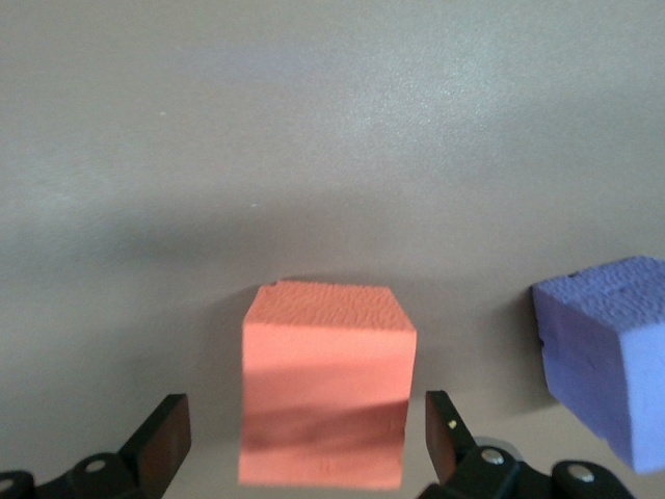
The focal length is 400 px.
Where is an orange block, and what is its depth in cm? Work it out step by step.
Pixel: (328, 348)
Edge pixels: (243, 381), (409, 388)
Apparent span = sqrt((409 - 243)**2 + (388 - 381)**2) = 166 px
True span ~ 5.7 cm
Depth = focal length * true span / apparent span = 400 * 5.7 / 166 = 13.7 cm
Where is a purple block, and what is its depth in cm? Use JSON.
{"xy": [601, 314], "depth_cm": 16.3}
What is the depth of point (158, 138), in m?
0.176
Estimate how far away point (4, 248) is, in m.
0.182
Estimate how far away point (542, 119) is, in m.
0.181
